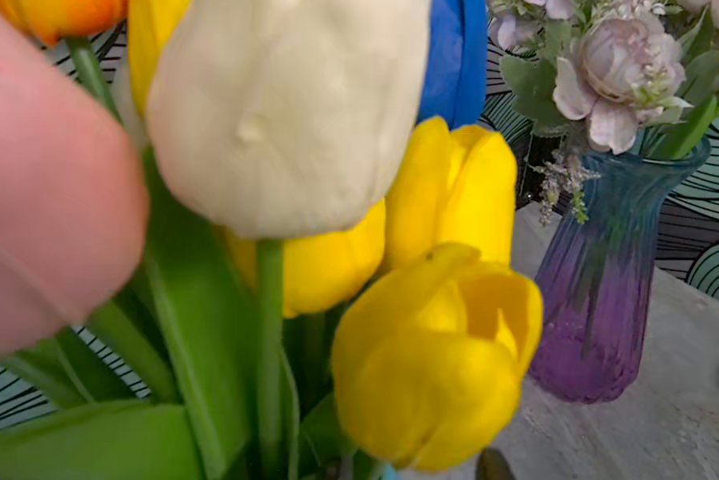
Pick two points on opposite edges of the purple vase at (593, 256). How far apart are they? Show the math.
True size ≈ 7.7 cm
Edges: (551, 243), (651, 275)
Apparent size = √((651 - 551)² + (275 - 243)²) = 105 px
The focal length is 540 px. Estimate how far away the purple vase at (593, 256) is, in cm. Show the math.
Depth = focal length × true size / apparent size = 540 × 7.7 / 105 = 39.6 cm
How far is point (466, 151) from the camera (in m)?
0.12
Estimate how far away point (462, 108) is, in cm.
14.2
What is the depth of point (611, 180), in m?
0.37
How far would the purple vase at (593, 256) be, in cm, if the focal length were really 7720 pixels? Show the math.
Depth = focal length × true size / apparent size = 7720 × 7.7 / 105 = 566.1 cm
